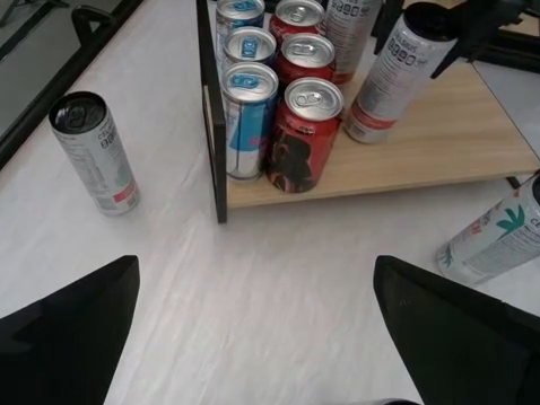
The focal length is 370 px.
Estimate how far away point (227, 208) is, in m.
0.424
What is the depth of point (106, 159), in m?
0.366
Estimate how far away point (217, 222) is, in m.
0.456
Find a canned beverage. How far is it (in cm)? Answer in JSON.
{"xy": [79, 116], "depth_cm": 33.8}
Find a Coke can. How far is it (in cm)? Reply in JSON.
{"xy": [305, 56], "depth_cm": 36.1}
